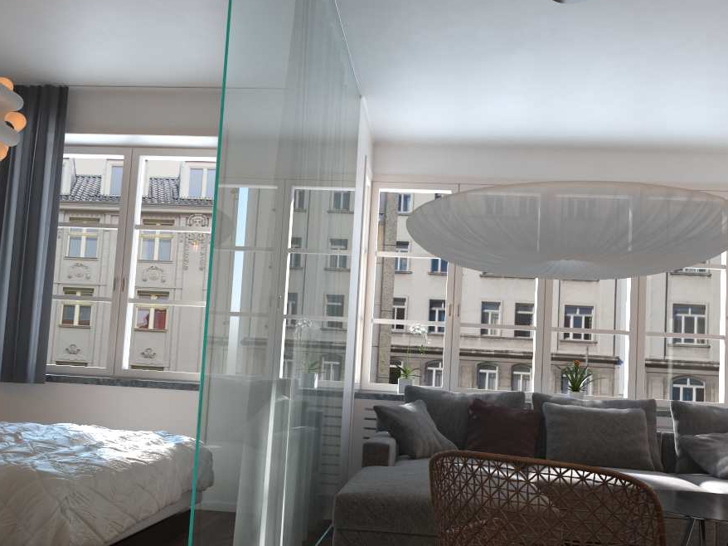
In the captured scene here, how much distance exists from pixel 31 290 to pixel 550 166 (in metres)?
3.88

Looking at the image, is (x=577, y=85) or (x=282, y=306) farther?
(x=577, y=85)

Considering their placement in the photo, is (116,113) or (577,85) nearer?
(577,85)

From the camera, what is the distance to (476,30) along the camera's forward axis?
158 inches

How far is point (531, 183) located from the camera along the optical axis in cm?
270

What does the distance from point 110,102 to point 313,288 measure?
103 inches

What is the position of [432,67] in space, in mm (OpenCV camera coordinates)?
(410, -1228, 4497)

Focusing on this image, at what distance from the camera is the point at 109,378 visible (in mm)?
4875

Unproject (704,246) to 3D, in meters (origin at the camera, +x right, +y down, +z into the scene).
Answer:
(1.36, -0.10, 2.94)

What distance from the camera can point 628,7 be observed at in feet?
12.2

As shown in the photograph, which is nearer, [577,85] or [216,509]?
[216,509]

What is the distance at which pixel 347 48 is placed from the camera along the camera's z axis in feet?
14.0

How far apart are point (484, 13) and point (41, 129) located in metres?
3.05

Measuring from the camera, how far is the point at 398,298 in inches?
2518

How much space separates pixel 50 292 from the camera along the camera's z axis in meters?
4.86

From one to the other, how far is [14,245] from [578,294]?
2213 inches

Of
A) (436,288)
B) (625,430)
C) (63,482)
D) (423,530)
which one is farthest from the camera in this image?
(436,288)

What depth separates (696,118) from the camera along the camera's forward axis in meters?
5.05

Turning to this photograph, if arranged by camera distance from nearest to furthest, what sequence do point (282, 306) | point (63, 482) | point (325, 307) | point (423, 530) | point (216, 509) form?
point (216, 509)
point (63, 482)
point (282, 306)
point (423, 530)
point (325, 307)

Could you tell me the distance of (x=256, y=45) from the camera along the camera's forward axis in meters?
2.32

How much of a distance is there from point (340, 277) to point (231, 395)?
2237mm

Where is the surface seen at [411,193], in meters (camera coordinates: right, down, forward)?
(4.17, -6.90, 64.88)

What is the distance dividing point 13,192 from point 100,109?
0.82 m
